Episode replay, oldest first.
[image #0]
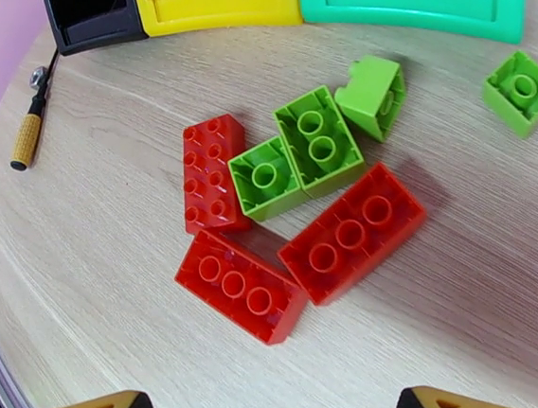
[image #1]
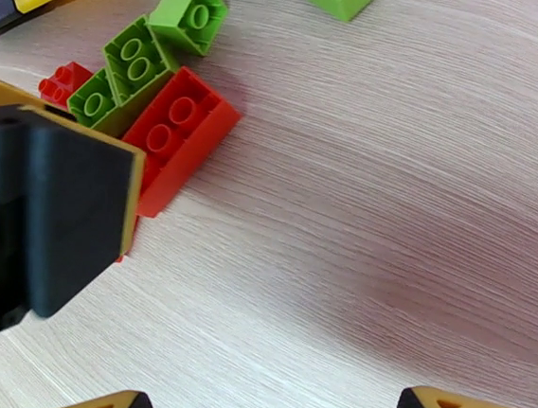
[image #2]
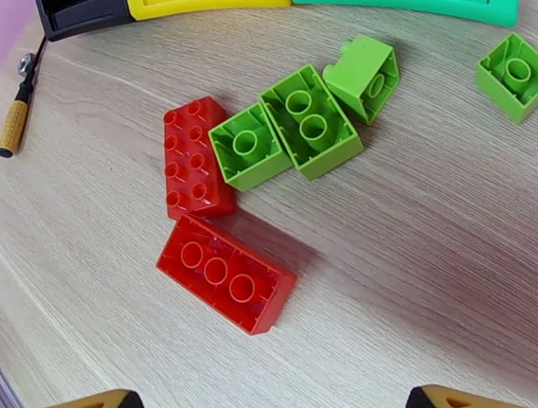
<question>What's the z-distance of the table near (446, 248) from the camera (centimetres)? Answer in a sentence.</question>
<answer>The table near (446, 248) has a depth from the camera of 16.7 centimeters.</answer>
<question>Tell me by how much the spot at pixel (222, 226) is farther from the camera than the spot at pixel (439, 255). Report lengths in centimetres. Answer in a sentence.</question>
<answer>Along the optical axis, the spot at pixel (222, 226) lies beyond the spot at pixel (439, 255) by 4.5 centimeters.</answer>
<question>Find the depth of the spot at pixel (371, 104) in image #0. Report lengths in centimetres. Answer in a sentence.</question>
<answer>The camera sees the spot at pixel (371, 104) in image #0 at a depth of 17.4 centimeters.</answer>
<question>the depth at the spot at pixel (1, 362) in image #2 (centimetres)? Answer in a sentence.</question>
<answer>From the lens, the spot at pixel (1, 362) in image #2 is about 27.3 centimeters away.</answer>
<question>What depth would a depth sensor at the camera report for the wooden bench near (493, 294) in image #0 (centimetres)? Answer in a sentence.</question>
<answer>From the lens, the wooden bench near (493, 294) in image #0 is about 16.0 centimeters away.</answer>
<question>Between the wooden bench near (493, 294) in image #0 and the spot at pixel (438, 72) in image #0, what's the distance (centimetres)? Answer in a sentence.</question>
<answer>Taking depth into account, the wooden bench near (493, 294) in image #0 and the spot at pixel (438, 72) in image #0 are 12.1 centimeters apart.</answer>
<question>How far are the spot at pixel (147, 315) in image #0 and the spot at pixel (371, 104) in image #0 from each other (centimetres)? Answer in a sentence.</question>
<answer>The spot at pixel (371, 104) in image #0 lies at a distance from the spot at pixel (147, 315) in image #0 of about 17.8 centimeters.</answer>
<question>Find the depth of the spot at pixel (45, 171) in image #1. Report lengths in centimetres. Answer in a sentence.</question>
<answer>The spot at pixel (45, 171) in image #1 lies at roughly 8.5 centimeters from the camera.</answer>
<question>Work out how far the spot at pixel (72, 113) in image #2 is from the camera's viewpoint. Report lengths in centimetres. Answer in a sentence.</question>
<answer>The spot at pixel (72, 113) in image #2 lies at roughly 29.3 centimeters from the camera.</answer>
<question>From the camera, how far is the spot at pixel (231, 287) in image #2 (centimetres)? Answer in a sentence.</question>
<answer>The scene depth at the spot at pixel (231, 287) in image #2 is 18.0 centimeters.</answer>
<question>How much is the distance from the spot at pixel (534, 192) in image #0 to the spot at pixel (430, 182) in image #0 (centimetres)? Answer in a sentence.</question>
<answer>Measured in 3D, the distance from the spot at pixel (534, 192) in image #0 to the spot at pixel (430, 182) in image #0 is 5.6 centimeters.</answer>
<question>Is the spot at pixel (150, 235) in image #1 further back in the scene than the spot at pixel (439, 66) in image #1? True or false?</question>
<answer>true</answer>
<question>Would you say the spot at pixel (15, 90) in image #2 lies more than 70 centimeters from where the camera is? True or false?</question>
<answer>false</answer>
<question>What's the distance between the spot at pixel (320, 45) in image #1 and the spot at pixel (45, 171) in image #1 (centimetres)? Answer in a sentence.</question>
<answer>The distance separating the spot at pixel (320, 45) in image #1 and the spot at pixel (45, 171) in image #1 is roughly 13.8 centimeters.</answer>
